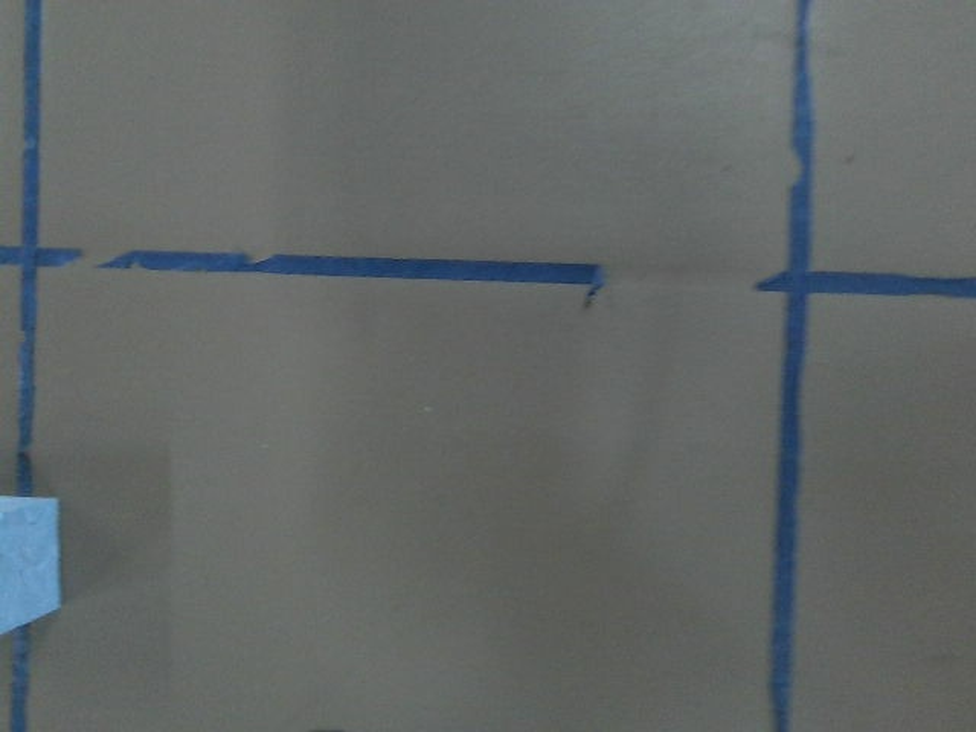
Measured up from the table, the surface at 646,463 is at 0.0 inches.
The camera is 13.7 inches above the table.
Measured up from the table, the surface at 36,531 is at 0.7 inches.
